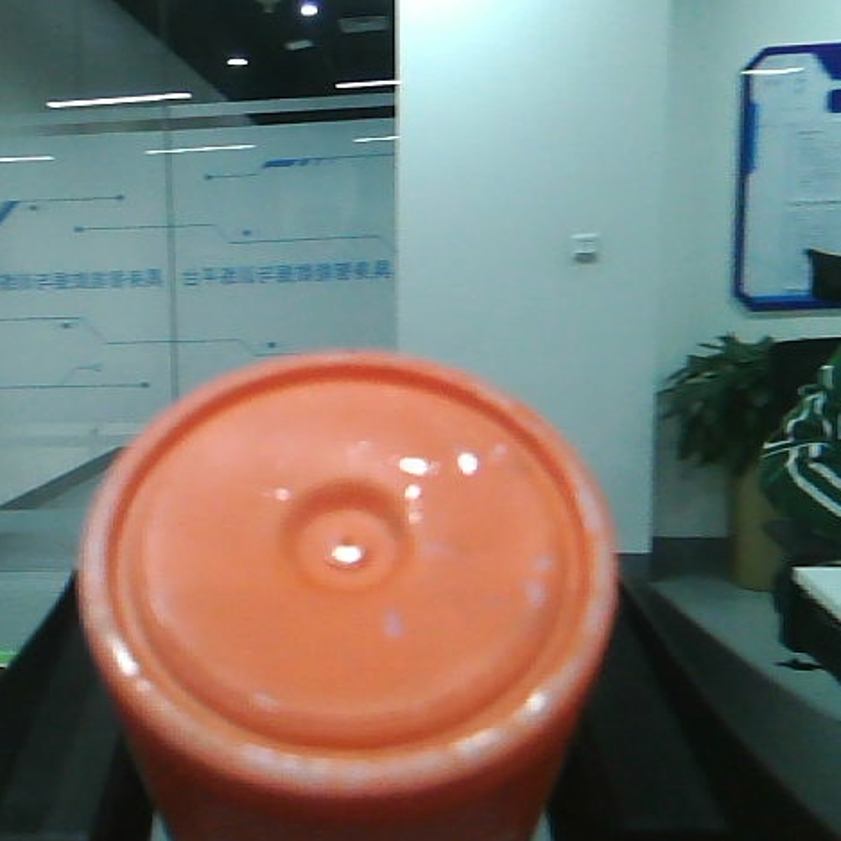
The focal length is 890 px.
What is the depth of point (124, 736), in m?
0.083
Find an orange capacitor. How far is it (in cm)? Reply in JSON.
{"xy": [346, 576], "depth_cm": 8.4}
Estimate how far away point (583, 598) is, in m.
0.082
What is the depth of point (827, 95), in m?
3.041
